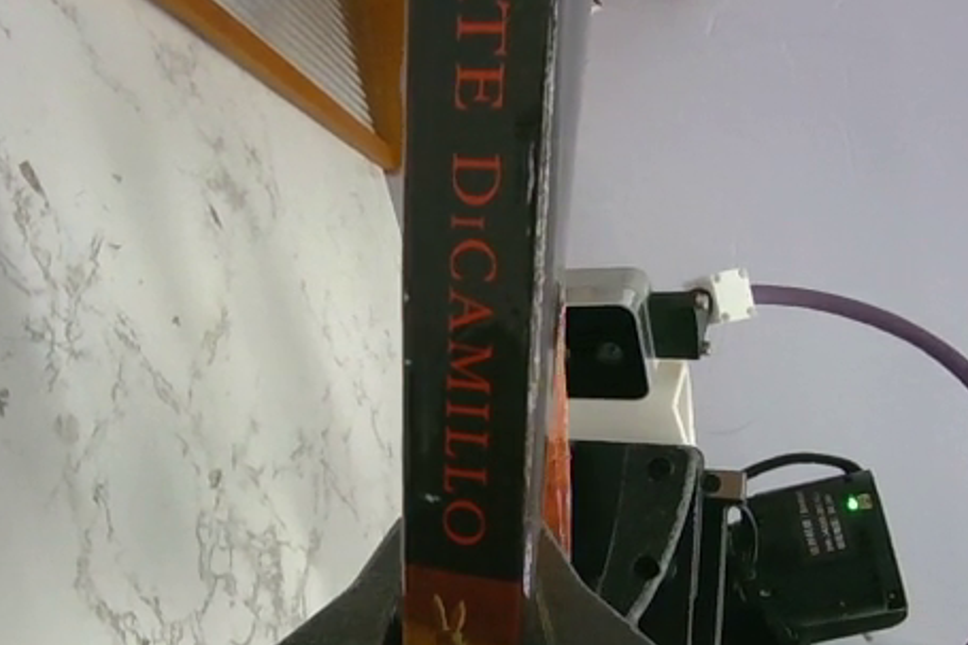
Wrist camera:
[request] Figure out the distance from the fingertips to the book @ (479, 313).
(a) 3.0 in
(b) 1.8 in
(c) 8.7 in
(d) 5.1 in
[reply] a
